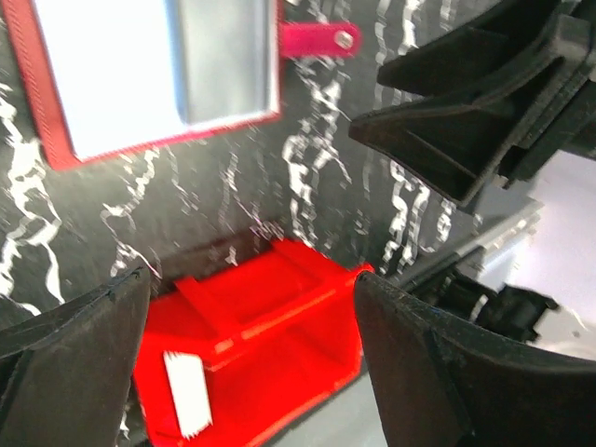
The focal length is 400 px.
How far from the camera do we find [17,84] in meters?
0.182

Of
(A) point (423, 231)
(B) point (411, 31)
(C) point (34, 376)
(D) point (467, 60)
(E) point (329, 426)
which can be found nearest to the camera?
(C) point (34, 376)

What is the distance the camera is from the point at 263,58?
0.846 feet

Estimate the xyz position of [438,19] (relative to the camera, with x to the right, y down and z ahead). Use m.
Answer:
(0.126, -0.186, 0.379)

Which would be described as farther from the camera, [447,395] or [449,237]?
[449,237]

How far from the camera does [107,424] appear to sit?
104 mm

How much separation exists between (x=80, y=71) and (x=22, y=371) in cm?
17.3

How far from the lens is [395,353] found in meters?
0.108

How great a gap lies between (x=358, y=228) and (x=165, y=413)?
0.252 meters

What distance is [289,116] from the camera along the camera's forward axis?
1.001 feet

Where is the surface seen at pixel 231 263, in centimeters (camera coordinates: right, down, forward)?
(-5.4, 3.2, 32.3)

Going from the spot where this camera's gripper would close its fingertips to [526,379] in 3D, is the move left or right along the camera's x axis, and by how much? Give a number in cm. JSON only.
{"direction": "right", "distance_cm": 4.9}

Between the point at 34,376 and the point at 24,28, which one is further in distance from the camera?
the point at 24,28

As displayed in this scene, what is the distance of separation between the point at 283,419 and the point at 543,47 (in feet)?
0.959

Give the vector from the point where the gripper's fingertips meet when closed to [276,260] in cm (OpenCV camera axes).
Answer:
(-0.1, 1.1, 18.3)

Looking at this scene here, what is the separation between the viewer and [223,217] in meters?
0.300

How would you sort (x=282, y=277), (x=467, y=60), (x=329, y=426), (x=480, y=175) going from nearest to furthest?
(x=480, y=175)
(x=467, y=60)
(x=282, y=277)
(x=329, y=426)

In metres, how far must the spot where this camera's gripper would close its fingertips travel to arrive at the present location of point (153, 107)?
0.131

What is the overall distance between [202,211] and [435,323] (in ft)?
0.714

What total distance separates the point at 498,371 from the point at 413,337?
3.3cm

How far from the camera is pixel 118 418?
11.3 centimetres

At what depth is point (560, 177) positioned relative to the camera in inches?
29.07

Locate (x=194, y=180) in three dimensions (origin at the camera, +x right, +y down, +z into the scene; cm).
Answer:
(-7.1, -3.0, 27.0)

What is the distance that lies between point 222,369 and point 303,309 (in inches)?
5.19

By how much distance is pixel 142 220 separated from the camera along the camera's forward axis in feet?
0.840

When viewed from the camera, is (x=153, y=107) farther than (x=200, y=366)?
No

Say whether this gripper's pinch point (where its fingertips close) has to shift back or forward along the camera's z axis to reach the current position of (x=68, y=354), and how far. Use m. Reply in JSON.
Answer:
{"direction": "back", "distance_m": 0.067}
